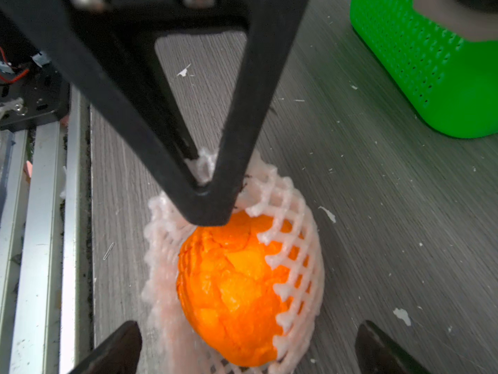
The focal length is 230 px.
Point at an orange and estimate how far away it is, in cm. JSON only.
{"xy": [230, 301], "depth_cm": 9.6}
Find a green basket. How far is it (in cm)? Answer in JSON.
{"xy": [478, 89], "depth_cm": 15.6}
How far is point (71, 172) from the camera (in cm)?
20.7
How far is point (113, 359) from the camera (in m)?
0.073
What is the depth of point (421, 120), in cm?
21.0
